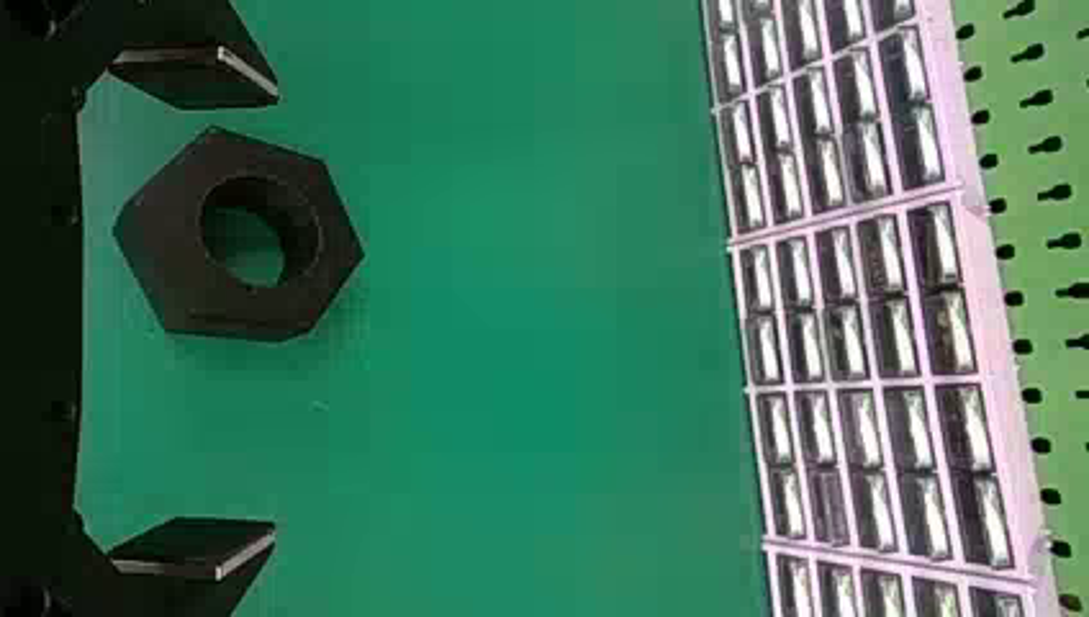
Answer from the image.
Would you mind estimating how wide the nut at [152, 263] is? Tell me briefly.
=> A gripper closing on the nut at [152, 263] needs an opening of about 8.8 cm.
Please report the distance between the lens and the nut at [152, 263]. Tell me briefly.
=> Along the camera's viewing axis, the nut at [152, 263] is 21.7 cm out.
